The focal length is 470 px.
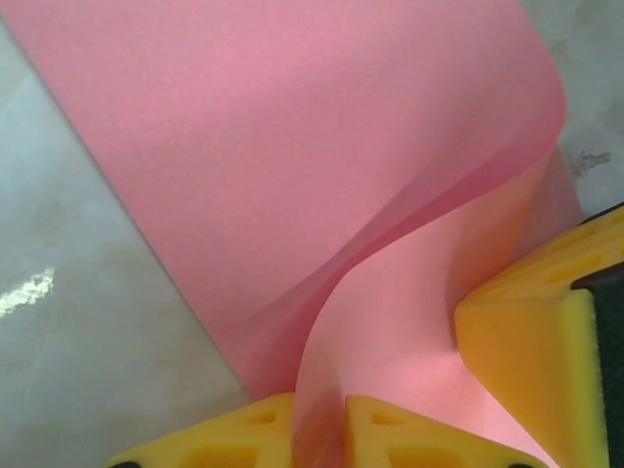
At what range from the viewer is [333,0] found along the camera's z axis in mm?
92

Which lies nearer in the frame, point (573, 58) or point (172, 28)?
point (172, 28)

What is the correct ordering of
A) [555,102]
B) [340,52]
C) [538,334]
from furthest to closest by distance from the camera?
[555,102]
[340,52]
[538,334]

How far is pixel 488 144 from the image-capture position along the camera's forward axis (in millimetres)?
106

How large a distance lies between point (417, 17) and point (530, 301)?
6.4 centimetres

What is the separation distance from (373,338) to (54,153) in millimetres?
67

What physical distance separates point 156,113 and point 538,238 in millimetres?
92

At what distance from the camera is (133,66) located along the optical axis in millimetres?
81

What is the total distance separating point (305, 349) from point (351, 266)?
19 millimetres

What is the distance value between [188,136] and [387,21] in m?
0.048

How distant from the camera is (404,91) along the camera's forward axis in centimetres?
9.8

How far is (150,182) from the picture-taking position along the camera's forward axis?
82mm

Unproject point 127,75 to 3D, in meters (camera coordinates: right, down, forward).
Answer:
(-0.032, -0.027, 0.081)

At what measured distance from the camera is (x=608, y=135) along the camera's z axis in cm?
12.2

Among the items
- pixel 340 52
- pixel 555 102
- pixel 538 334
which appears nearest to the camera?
pixel 538 334

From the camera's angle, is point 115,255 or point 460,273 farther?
point 460,273

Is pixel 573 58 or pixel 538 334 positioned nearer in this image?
pixel 538 334

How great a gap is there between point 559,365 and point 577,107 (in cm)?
7.8

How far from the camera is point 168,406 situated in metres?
0.085

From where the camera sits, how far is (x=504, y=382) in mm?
86

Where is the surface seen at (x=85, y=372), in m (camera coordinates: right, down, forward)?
(-0.039, 0.024, 0.080)

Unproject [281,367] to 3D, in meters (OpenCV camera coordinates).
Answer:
(-0.006, 0.026, 0.090)

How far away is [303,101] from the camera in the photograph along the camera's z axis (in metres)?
0.091
